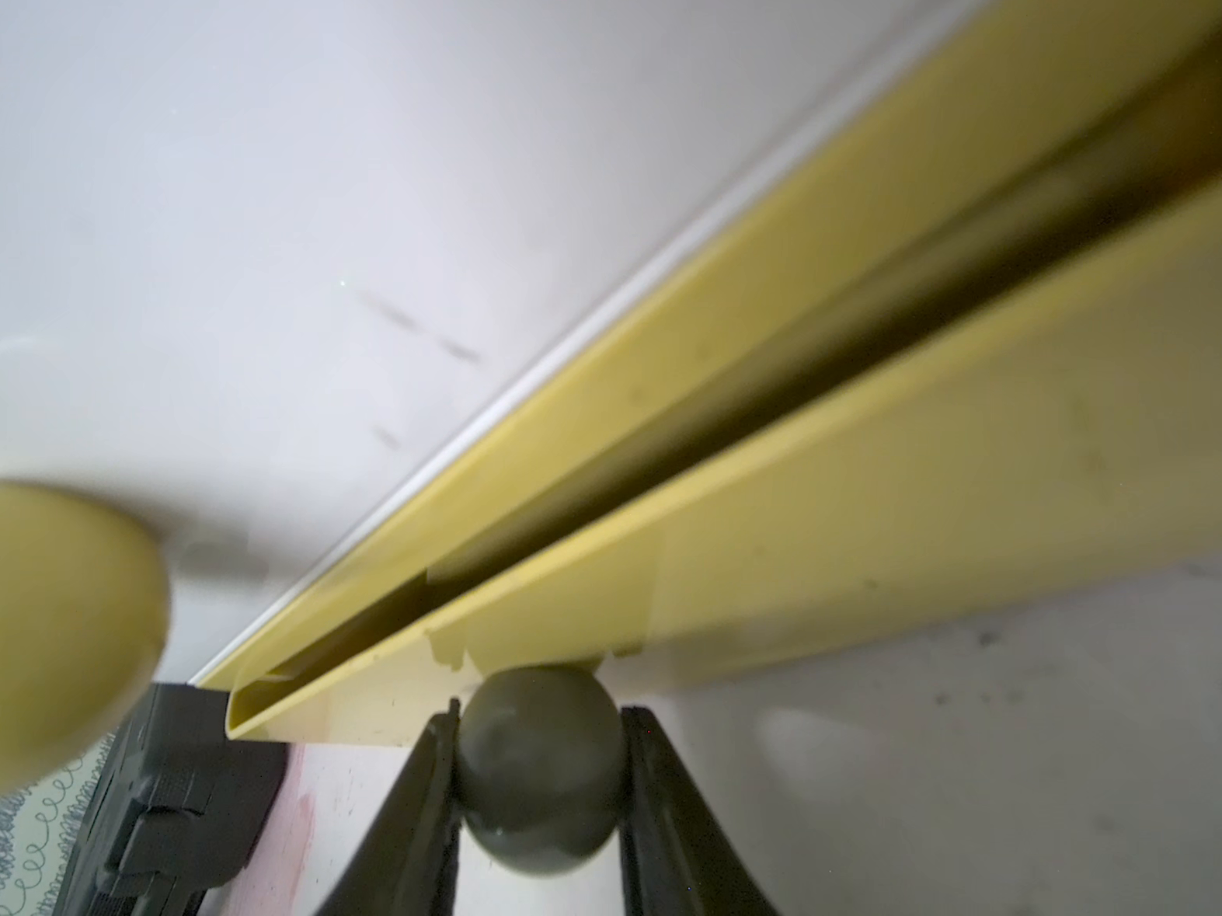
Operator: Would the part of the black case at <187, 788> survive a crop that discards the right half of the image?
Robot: Yes
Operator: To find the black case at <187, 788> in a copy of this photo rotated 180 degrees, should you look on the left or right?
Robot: Right
